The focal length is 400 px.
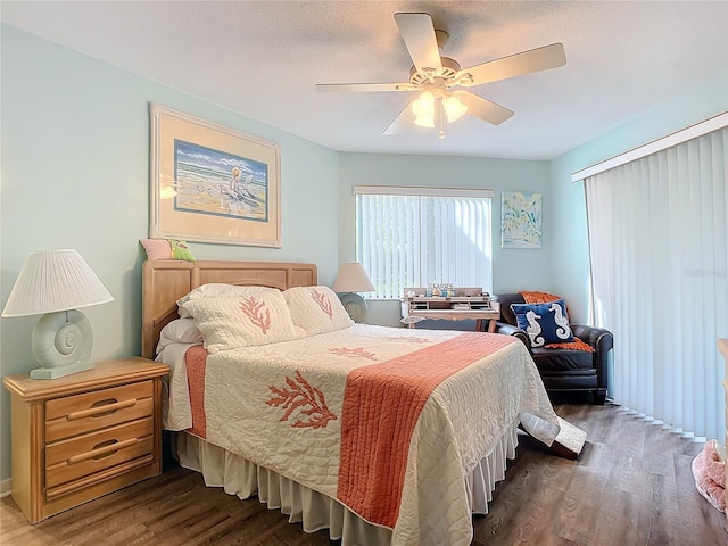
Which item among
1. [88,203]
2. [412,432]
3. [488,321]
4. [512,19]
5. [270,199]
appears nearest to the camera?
[412,432]

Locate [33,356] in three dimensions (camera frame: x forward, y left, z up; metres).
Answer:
(2.16, 1.80, -0.46)

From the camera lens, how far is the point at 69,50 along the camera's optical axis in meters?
2.28

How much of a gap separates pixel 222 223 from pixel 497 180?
305 cm

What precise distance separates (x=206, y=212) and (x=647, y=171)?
11.4 feet

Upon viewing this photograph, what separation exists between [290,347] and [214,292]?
744 mm

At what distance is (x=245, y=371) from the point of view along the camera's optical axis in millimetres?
1981

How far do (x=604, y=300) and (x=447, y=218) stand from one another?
1748 millimetres

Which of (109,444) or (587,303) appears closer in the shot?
(109,444)

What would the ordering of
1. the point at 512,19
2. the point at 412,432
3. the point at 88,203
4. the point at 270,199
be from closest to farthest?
the point at 412,432
the point at 512,19
the point at 88,203
the point at 270,199

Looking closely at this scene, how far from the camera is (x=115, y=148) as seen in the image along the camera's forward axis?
2.49 meters

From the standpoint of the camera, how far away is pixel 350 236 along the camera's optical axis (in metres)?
4.26

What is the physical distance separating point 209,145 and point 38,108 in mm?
1031

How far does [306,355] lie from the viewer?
6.65ft

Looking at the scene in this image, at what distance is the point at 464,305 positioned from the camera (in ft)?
13.4

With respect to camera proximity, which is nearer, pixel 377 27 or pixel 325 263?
pixel 377 27

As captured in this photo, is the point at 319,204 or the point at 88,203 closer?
the point at 88,203

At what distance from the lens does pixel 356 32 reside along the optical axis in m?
2.08

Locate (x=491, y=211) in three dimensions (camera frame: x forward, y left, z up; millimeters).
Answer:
(4516, -1455, 705)

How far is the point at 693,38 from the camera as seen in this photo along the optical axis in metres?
2.18

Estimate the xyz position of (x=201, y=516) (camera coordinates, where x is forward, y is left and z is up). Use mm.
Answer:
(1887, 770, -1159)

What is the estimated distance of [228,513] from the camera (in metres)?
1.91

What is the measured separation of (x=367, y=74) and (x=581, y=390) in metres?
3.04
